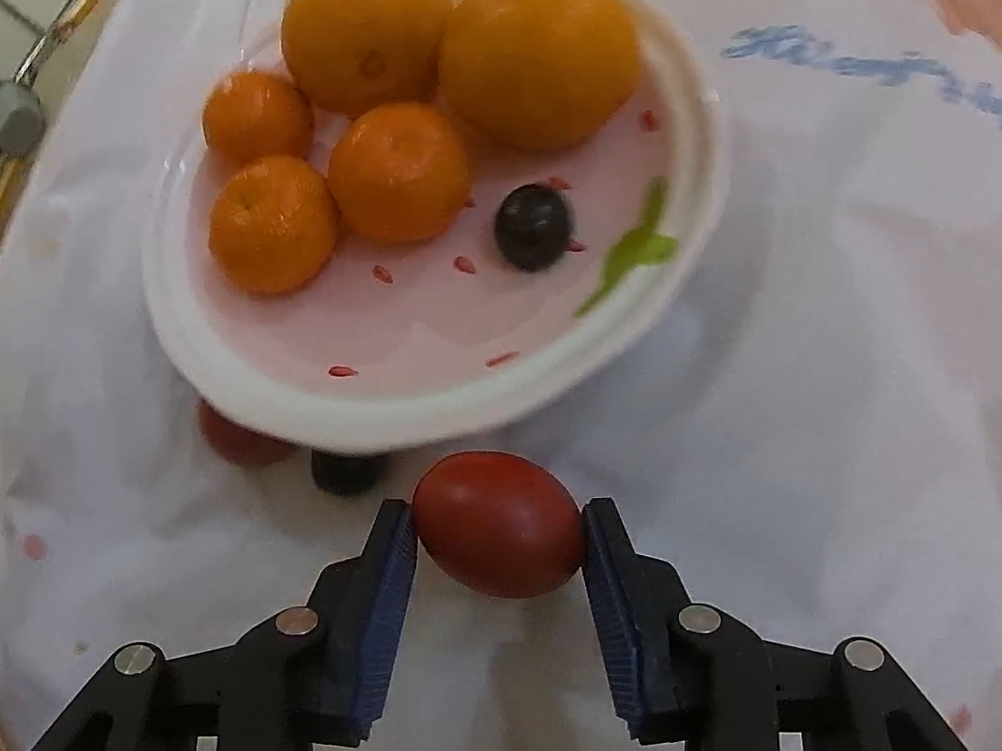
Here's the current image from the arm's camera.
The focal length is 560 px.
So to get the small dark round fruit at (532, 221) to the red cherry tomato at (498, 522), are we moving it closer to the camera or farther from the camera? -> Closer
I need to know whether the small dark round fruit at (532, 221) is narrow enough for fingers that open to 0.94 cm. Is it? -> Nope
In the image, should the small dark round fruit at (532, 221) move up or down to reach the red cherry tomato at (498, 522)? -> Down
